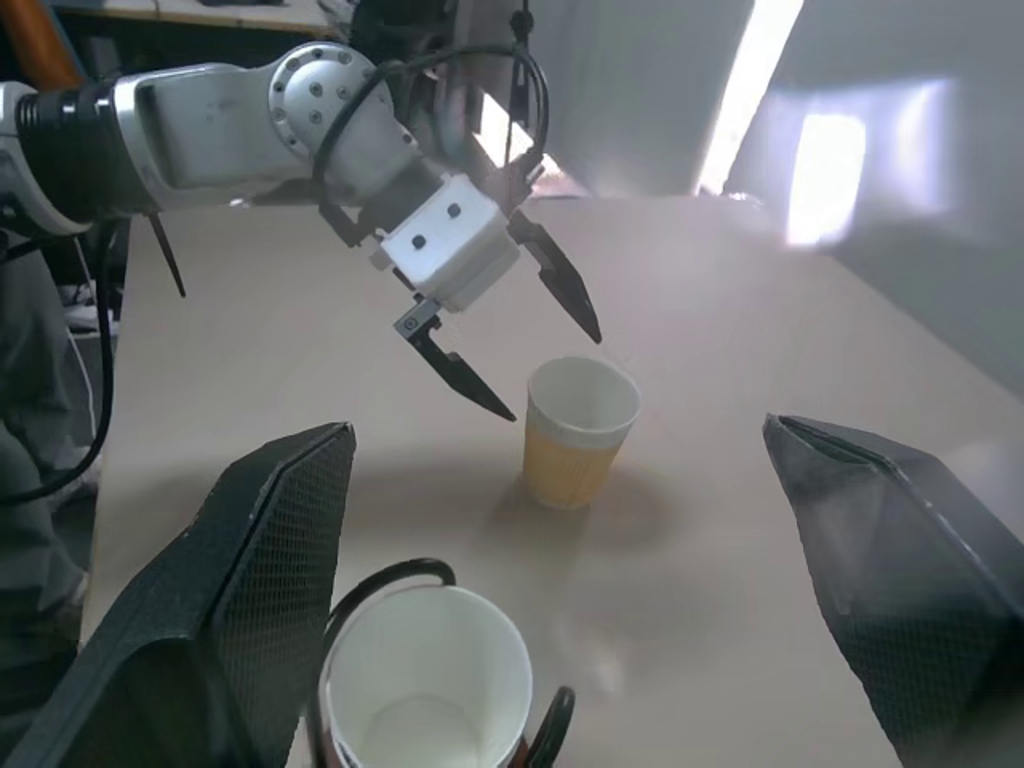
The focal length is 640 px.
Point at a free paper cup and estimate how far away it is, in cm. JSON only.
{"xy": [584, 404], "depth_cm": 40.2}
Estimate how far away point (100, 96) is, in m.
0.270
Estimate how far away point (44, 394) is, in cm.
91.9
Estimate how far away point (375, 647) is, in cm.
26.8
